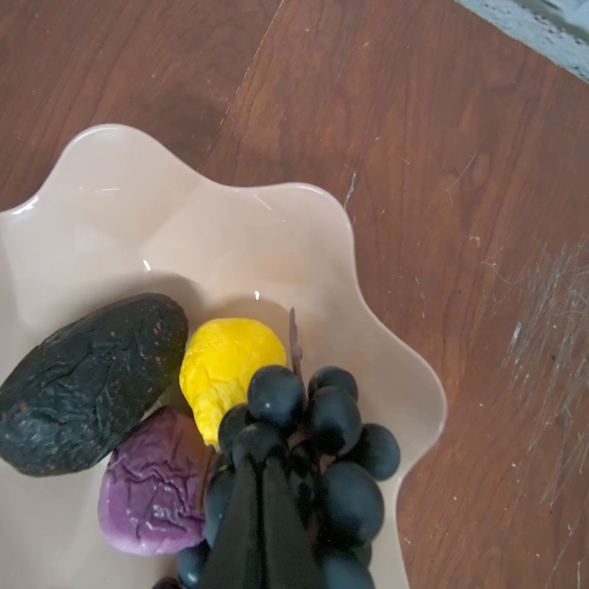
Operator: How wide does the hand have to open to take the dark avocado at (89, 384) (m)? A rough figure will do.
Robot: It measures about 0.05 meters.
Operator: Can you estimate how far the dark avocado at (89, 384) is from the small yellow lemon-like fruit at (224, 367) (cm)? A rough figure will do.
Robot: Best guess: 6 centimeters.
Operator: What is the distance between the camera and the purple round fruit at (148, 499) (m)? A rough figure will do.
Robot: The depth is 0.14 meters.
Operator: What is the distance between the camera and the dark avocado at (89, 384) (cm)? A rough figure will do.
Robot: Depth: 14 centimeters.
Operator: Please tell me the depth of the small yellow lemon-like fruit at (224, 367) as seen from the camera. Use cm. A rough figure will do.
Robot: Approximately 15 centimeters.
